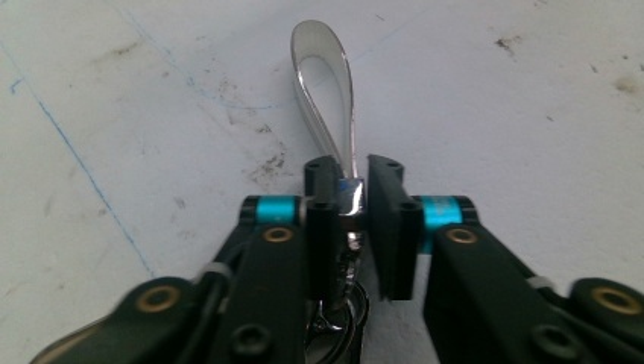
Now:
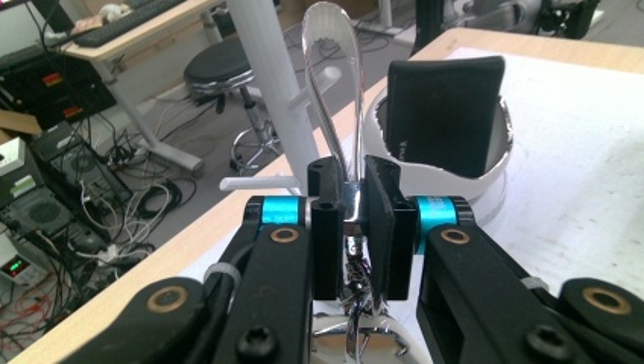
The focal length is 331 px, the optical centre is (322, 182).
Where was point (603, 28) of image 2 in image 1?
out of view
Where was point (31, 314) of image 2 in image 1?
out of view
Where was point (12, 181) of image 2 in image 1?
out of view
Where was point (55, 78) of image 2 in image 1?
out of view
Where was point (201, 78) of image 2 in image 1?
out of view
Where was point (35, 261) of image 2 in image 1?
out of view
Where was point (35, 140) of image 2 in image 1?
out of view
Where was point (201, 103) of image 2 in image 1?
out of view
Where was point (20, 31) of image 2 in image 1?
out of view
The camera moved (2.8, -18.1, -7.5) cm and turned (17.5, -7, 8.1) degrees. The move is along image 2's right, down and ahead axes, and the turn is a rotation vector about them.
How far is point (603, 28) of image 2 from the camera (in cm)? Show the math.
Same point in image 1: out of view, so can't triangulate
Depth by eye: about 167.3 cm
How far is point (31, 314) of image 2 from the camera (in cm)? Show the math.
Same point in image 1: out of view, so can't triangulate
Depth by eye: about 119.5 cm
